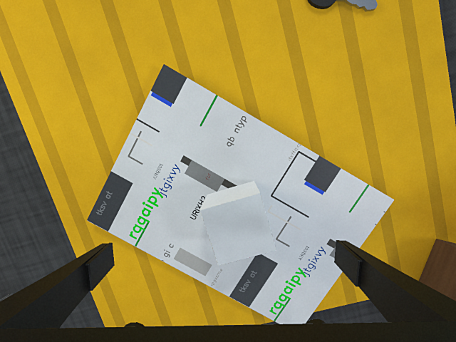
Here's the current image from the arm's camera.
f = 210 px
Prompt: Along the approach axis, how far is the point at (x=211, y=308) ahead of the jaws in cm?
Response: Roughly 8.5 centimetres.

Prompt: How should the TCP move, along its own three axes, to reach the cube at pixel (x=237, y=224) in cm?
Response: Right 0.8 centimetres / up 0.0 centimetres / forward 3.3 centimetres.

Prompt: Tell me if the tool tip is pointed at the book at pixel (x=219, y=155) with no more than 2 centimetres of miss. (yes/no)
Response: No.

Prompt: Sideways, where's the point at (x=135, y=254) compared to the fingertips in cm?
Response: Left 8.3 centimetres.

Prompt: How far does the camera sit from the book at pixel (x=219, y=155) in cm?
Response: Roughly 16.8 centimetres.

